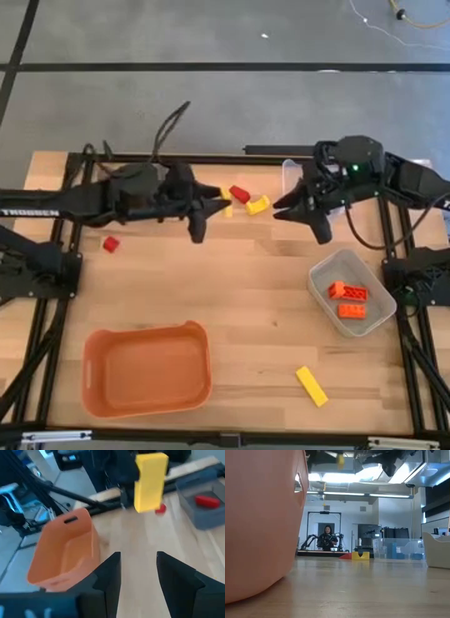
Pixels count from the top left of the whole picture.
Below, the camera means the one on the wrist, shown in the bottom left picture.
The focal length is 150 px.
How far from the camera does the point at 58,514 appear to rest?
2.333 feet

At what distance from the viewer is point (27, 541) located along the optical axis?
2299mm

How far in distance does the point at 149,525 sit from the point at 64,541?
1.099 feet

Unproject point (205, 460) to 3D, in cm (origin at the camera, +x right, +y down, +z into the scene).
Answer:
(42.5, -33.7, 64.9)

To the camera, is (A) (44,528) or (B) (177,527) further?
(A) (44,528)

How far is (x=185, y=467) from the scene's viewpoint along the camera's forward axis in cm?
67.8

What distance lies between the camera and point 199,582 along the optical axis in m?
0.060

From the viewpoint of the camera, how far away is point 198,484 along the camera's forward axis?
0.516 metres

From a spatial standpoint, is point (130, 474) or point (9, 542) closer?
point (130, 474)

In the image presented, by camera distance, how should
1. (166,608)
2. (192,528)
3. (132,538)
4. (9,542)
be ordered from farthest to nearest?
(9,542), (132,538), (192,528), (166,608)

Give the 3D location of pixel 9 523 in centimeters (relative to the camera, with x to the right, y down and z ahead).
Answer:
(-48.1, -5.0, 75.1)

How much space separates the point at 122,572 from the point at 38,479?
48.2cm

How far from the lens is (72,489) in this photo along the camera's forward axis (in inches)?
112.26

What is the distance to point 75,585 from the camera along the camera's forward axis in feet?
0.204

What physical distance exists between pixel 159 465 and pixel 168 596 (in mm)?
127

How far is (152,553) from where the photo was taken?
45.0cm

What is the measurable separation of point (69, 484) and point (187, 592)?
3.291 metres
